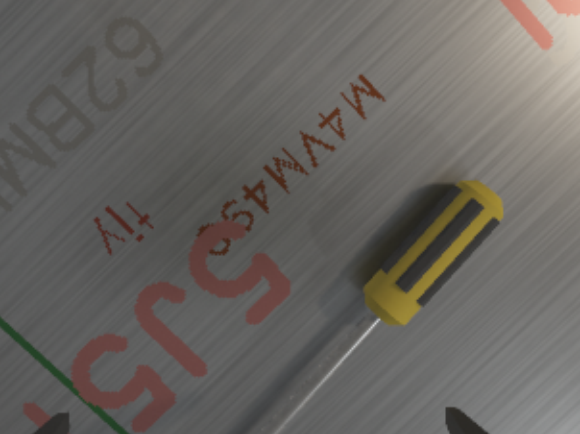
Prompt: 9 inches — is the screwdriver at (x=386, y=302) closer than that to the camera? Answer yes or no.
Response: Yes

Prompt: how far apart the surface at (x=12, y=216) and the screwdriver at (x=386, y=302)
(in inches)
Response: Best guess: 4.1 inches.

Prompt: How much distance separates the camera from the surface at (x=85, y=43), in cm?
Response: 16.9 centimetres, roughly.

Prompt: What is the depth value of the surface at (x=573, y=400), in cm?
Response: I'd estimate 20.3 centimetres.

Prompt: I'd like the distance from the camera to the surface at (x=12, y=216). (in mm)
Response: 177 millimetres or so.

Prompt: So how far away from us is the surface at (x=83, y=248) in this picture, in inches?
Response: It's about 7.1 inches away.

